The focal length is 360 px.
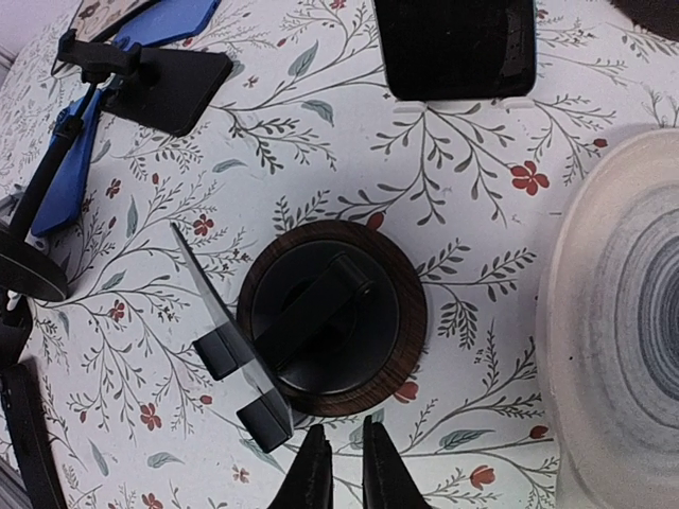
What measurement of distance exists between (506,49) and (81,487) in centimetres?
39.1

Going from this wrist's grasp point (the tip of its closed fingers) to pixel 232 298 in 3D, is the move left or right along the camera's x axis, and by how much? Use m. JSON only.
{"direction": "left", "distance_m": 0.059}

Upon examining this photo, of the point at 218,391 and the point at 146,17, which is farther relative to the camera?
the point at 146,17

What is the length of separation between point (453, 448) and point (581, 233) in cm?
11.0

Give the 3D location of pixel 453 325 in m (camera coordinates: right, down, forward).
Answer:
(0.050, 0.032, 0.153)

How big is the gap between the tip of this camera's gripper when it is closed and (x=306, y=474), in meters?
0.029

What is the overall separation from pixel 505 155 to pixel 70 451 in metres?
0.360

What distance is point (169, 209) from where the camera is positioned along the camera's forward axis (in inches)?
8.42

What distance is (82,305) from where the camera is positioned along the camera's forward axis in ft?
0.726

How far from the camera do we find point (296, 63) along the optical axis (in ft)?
0.701

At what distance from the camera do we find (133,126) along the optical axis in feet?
0.815

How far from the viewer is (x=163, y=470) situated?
0.174m

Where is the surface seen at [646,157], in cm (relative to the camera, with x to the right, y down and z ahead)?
(14.6, -4.5, 12.5)

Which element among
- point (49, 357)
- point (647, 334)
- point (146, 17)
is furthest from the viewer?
point (146, 17)

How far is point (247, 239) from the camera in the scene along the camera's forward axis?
19.2cm

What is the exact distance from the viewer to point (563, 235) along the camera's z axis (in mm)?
124

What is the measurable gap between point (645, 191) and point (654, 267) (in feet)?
0.122

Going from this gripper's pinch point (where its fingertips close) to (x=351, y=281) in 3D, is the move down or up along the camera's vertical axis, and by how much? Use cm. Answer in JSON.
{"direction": "up", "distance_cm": 4.1}

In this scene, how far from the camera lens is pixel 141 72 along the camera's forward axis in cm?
25.6

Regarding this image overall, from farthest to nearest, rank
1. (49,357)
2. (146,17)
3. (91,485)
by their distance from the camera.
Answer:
(146,17) → (49,357) → (91,485)

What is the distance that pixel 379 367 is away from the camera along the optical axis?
149 mm

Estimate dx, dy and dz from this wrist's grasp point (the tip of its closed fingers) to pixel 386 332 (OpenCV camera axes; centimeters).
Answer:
(1.8, -1.8, 5.7)

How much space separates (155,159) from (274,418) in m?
0.191

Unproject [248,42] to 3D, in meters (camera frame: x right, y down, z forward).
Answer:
(-0.069, -0.156, 0.232)

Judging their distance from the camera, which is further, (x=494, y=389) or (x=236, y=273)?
(x=236, y=273)

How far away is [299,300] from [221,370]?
0.059m

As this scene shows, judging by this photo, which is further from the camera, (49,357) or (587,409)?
(49,357)
